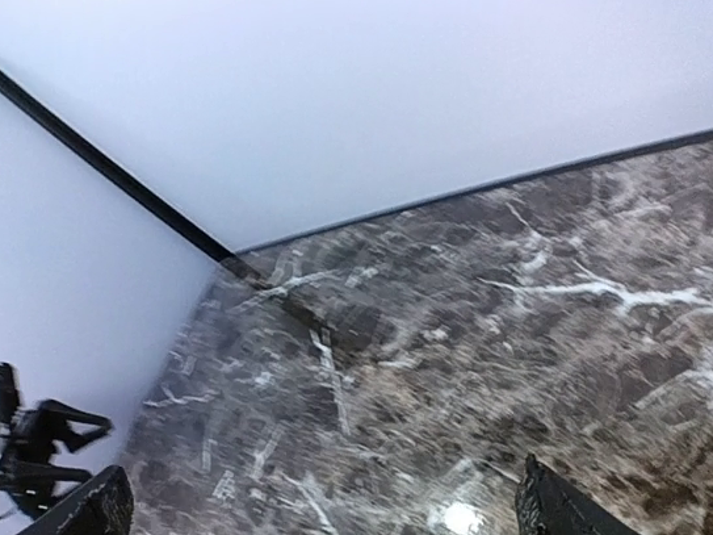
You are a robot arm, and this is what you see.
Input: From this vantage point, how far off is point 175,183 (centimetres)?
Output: 81.8 cm
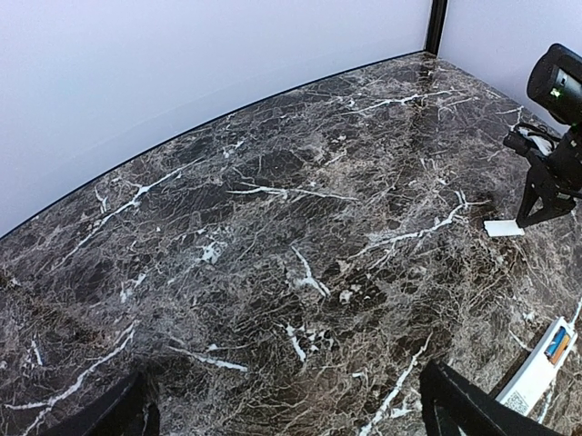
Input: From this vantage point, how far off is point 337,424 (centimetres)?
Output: 23.4 cm
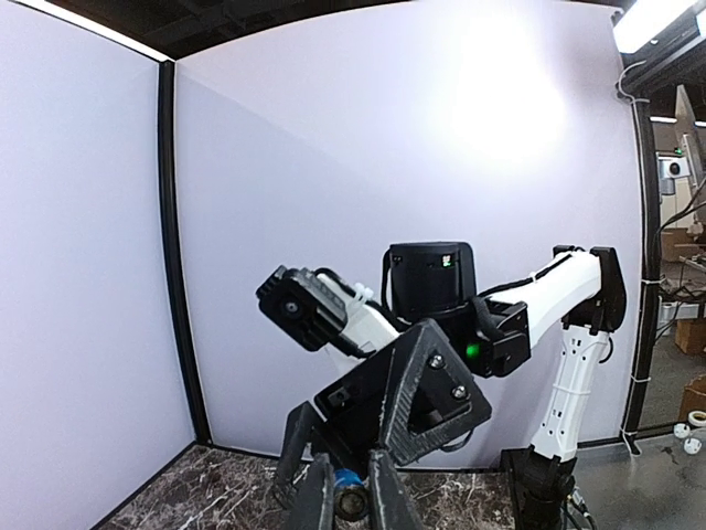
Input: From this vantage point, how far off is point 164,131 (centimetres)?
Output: 79.1 cm
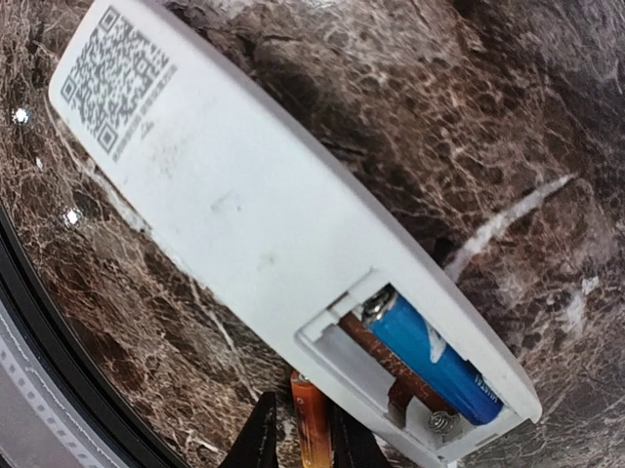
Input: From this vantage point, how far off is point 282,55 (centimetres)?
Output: 7.0 cm
